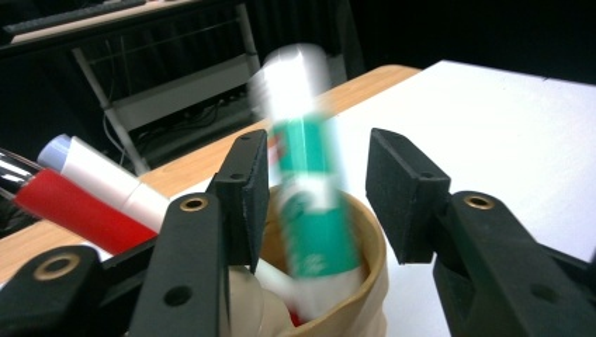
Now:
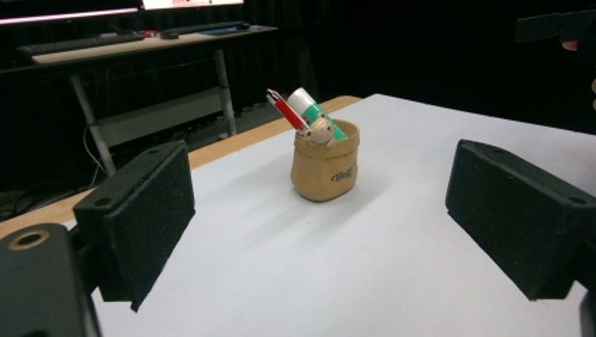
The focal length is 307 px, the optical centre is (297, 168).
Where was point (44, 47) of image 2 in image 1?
[30, 23]
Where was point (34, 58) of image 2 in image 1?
[15, 37]
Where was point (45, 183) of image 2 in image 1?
hidden
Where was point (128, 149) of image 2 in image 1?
[158, 128]
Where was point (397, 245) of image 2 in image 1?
out of view
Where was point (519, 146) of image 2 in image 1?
out of view
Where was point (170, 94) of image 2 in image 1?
[197, 65]
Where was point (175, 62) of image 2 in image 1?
[198, 27]
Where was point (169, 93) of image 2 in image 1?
[195, 64]
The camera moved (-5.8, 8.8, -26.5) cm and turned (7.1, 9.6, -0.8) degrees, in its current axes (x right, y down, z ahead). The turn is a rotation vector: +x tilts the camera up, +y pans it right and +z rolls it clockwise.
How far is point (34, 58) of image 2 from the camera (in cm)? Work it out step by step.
Match in image 1: (15, 37)
Lens distortion: small
Corrected for the turn = (15, 37) rotated by (-7.1, -9.6, 0.8) degrees = (-77, 55)
Parallax in x = -77 - 34 = -111 px
Pixels from centre = -77 - 297 = -374 px
Depth = (focal length · move right - pixels from centre · move ahead) / parallax = (307 · (-5.8) - (-374) · (-26.5)) / (-111) = (-1780.6 - 9911) / (-111) = -11691.6 / (-111) = 105.3 cm
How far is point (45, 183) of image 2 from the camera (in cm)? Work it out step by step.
Match in image 1: hidden, so can't triangulate
Estimated depth ≈ 154.5 cm
